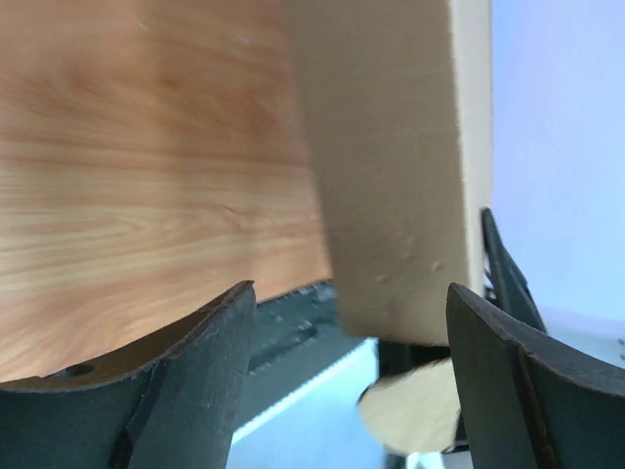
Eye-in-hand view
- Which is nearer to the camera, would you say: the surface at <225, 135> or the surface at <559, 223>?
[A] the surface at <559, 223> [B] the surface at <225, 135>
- [B] the surface at <225, 135>
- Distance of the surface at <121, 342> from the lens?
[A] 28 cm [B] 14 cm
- [A] 28 cm
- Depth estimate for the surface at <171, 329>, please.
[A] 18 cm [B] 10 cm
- [B] 10 cm
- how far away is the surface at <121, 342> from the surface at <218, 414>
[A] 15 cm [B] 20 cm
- [B] 20 cm
